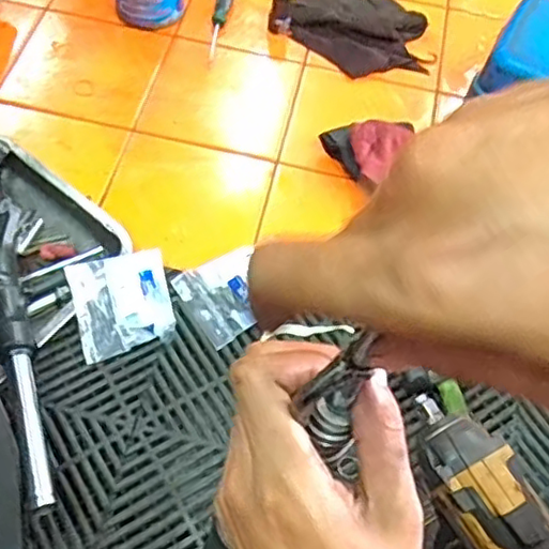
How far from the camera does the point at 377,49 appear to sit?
1.026 metres

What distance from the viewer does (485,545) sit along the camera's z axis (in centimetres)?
45.0

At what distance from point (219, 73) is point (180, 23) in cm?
11.0

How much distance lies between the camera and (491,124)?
0.492ft

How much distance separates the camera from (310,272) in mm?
167

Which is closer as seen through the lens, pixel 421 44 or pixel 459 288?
pixel 459 288

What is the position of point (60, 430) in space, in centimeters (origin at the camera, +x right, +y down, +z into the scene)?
(-21.9, 16.0, 70.2)

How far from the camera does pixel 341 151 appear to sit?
89.9 cm

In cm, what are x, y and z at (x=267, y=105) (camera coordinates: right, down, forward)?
(-1.0, -23.5, 97.3)

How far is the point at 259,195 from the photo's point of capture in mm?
902

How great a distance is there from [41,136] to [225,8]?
35.0 centimetres

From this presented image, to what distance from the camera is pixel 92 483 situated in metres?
0.681

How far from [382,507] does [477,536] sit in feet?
0.766

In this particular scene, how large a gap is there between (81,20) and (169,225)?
0.384 m

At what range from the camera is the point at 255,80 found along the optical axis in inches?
39.20

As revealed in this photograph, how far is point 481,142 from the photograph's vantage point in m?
0.149

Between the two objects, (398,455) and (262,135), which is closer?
(398,455)

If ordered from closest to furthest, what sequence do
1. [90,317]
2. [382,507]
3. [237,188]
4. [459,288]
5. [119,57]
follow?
[459,288] < [382,507] < [90,317] < [237,188] < [119,57]

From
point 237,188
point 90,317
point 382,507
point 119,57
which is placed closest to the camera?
point 382,507

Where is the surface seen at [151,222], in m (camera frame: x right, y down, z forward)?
(-0.151, -0.064, 0.854)

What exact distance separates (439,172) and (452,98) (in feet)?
3.050

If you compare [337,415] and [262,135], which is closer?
[337,415]

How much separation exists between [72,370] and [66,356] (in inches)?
0.69
